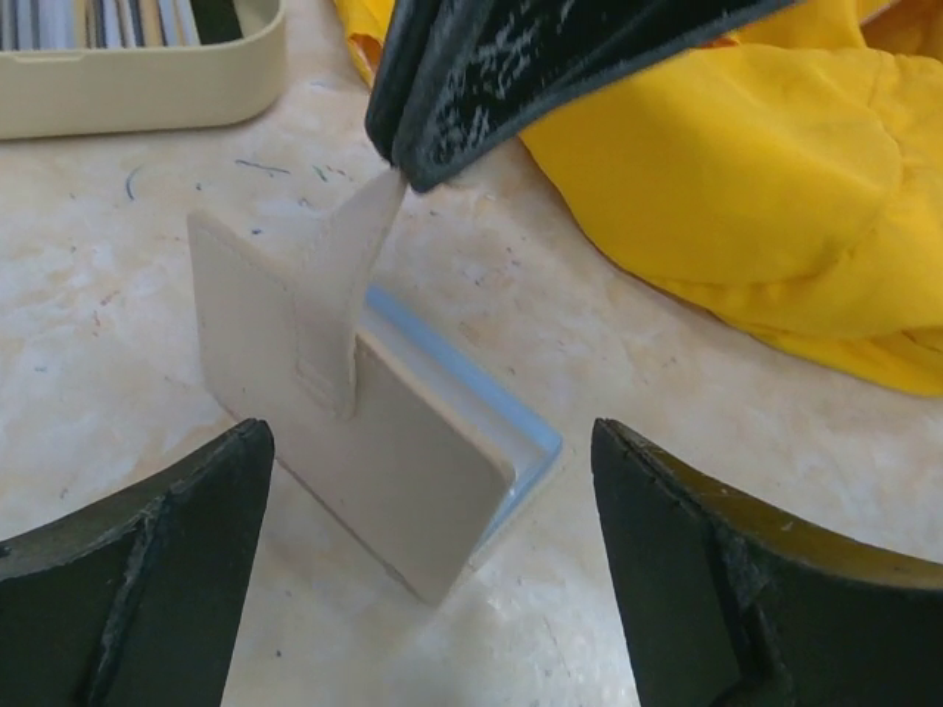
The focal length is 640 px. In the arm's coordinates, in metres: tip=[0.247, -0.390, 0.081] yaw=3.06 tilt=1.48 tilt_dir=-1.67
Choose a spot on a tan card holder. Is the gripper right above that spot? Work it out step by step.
Tan card holder: pixel (383, 427)
Where the gripper would land: (428, 436)
Offset right in the picture ≈ -0.010 m
Offset up in the picture ≈ 0.005 m
Picture right, in the arm's axes = (cos(yaw), sin(yaw)) = (cos(3.06), sin(3.06)) = (-0.997, 0.082)
Picture up, in the arm's axes = (-sin(yaw), cos(yaw)) = (-0.082, -0.997)
Move = offset right × picture right + offset up × picture up = -0.010 × (-0.997, 0.082) + 0.005 × (-0.082, -0.997) = (0.010, -0.006) m
Goal = tip + move = (0.247, -0.390) + (0.010, -0.006) = (0.257, -0.396) m
Length of the move = √(0.010² + (-0.006)²) = 0.012 m
Lined up (within 0.02 m)? 0.012 < 0.02, so yes
